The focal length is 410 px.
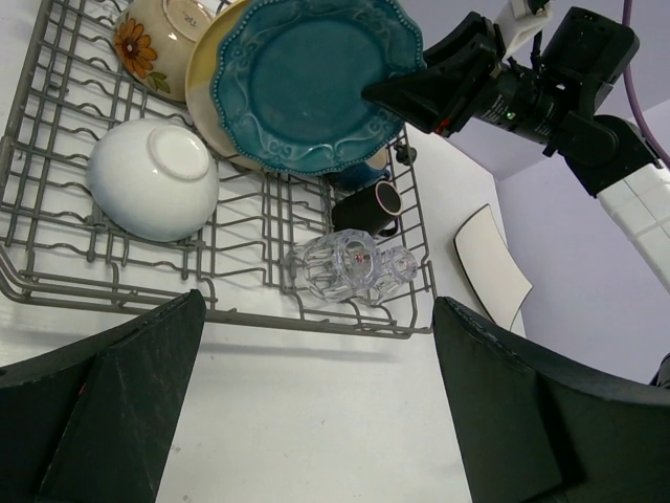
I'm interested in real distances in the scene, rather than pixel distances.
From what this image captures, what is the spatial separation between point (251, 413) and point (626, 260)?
0.78 metres

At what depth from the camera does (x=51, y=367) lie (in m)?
0.08

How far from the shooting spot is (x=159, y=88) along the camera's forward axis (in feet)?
1.43

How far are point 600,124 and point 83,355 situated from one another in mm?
463

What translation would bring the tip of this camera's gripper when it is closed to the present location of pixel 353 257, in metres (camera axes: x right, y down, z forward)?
(0.027, -0.014, 0.287)

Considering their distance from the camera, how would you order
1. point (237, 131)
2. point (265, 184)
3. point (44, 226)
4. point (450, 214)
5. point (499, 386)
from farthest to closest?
point (450, 214)
point (265, 184)
point (237, 131)
point (44, 226)
point (499, 386)

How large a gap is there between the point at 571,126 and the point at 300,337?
0.36 m

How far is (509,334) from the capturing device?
0.10 m

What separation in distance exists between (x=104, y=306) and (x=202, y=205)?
0.398 feet

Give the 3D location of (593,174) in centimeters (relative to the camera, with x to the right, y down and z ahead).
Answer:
(25.1, -7.7, 39.3)

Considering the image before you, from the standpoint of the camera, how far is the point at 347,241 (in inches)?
17.07

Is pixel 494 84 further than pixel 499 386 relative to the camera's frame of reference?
Yes

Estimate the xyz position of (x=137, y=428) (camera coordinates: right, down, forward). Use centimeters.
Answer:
(-4.9, 4.3, 10.1)

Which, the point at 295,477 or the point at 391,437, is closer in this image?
the point at 295,477

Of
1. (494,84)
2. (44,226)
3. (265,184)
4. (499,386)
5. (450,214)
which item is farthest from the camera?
(450,214)

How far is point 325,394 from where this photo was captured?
0.47 meters

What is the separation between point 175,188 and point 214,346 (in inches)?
6.20

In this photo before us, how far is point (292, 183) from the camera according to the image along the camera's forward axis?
54.2 cm

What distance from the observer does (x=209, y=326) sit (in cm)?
40.8

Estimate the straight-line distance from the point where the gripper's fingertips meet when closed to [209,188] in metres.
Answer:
0.27

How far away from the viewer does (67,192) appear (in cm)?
35.9

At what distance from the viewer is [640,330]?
29.43 inches

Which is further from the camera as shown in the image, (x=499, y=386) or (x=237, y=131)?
(x=237, y=131)

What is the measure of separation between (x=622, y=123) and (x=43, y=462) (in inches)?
18.65

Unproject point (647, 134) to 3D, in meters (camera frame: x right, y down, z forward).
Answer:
(0.299, -0.114, 0.386)

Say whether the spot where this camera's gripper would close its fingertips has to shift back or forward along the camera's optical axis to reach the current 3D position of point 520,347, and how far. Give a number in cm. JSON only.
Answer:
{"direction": "back", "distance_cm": 5.5}

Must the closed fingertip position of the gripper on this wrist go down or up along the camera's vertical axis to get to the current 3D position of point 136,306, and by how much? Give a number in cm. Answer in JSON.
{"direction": "down", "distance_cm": 3.0}
